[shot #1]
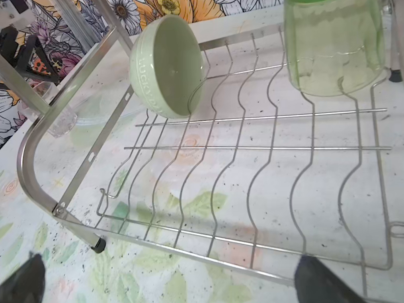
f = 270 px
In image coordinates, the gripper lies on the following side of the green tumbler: left.
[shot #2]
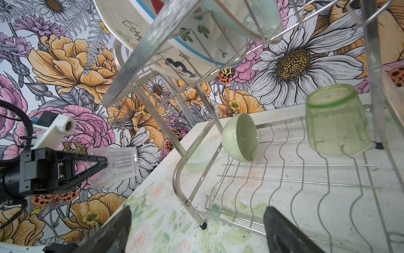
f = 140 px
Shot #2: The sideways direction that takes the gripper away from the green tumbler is left.
